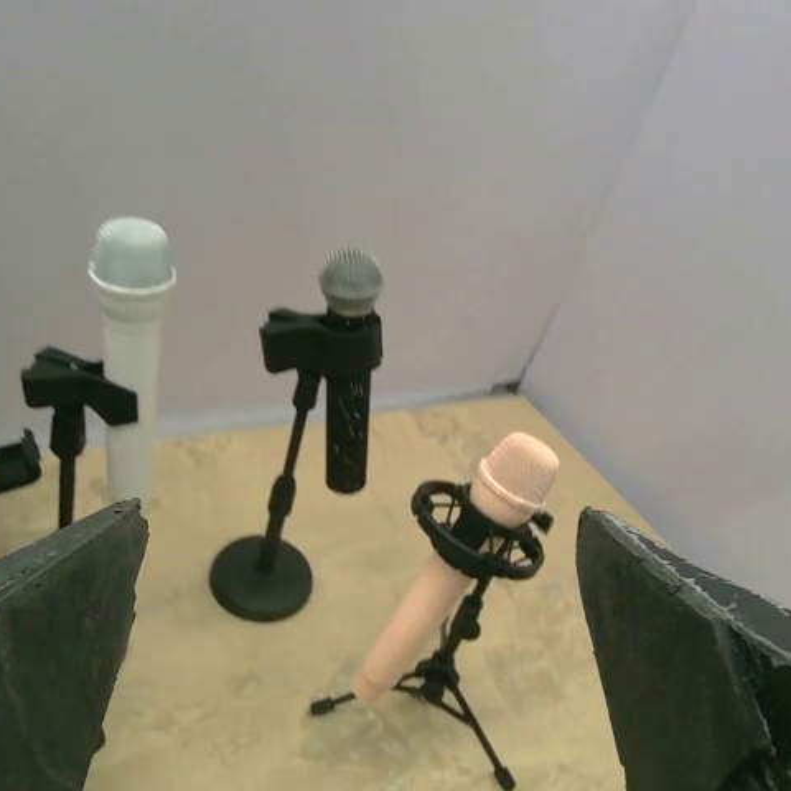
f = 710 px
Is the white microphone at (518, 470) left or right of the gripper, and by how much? 8.3 cm to the right
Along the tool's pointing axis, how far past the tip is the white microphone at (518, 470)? 18.5 cm
